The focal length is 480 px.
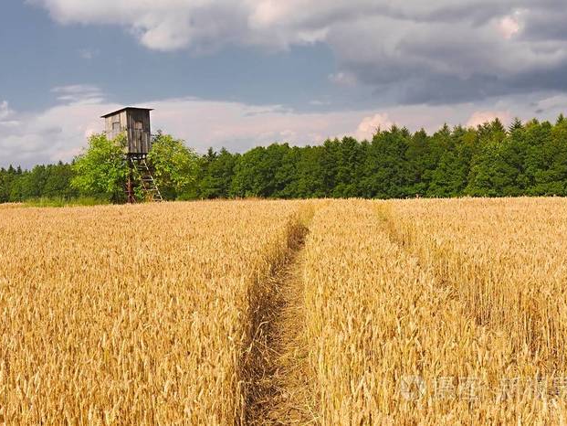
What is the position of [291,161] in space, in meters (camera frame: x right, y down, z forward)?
(1.19, -7.52, 70.25)

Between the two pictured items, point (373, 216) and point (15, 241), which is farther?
point (373, 216)

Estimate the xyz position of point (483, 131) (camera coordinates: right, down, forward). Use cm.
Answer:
(3073, -1256, 7415)

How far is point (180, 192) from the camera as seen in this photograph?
7982 centimetres

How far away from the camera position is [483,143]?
197 feet

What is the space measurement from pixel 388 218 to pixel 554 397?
1656cm

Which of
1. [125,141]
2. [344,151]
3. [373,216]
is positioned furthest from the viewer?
[344,151]

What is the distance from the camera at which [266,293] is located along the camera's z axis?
7.51 m

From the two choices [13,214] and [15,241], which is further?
[13,214]

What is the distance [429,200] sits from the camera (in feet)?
84.7

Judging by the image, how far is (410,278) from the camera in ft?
19.6

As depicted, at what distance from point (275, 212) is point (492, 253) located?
11.8 m

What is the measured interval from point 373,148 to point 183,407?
2438 inches

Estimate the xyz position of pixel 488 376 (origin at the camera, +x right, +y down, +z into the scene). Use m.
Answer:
(1.50, 1.20, 3.55)

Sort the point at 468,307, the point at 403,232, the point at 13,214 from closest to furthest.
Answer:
the point at 468,307, the point at 403,232, the point at 13,214

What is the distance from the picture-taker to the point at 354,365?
12.2 ft

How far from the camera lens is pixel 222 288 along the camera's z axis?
590 centimetres

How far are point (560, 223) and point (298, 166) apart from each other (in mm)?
55924

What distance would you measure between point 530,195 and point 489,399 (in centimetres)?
5356

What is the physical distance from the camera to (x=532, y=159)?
51516 millimetres

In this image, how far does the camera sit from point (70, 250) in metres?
9.75

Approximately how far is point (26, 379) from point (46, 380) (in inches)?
8.0

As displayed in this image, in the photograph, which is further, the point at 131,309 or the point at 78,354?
the point at 131,309
